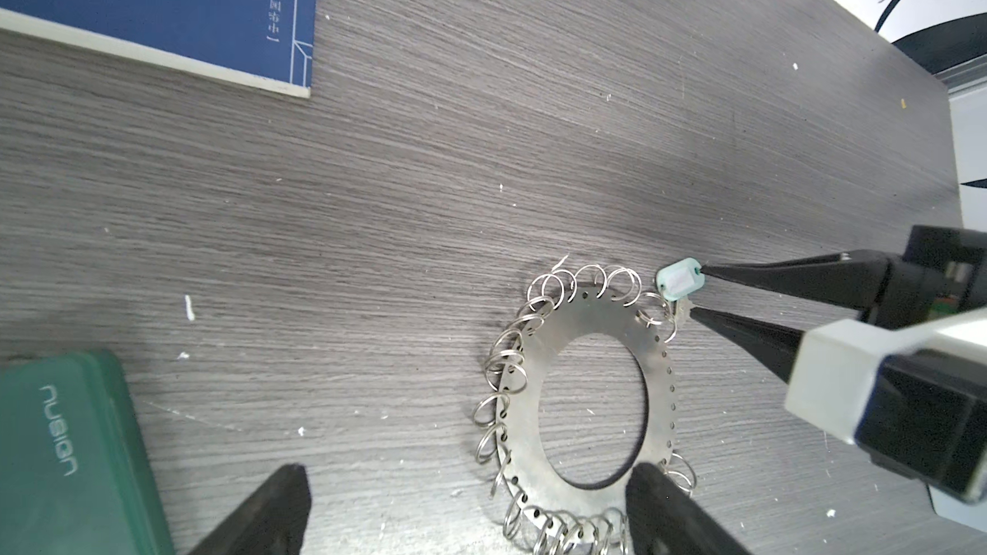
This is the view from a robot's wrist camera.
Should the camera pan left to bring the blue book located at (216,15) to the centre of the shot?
yes
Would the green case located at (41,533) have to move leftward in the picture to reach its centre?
no
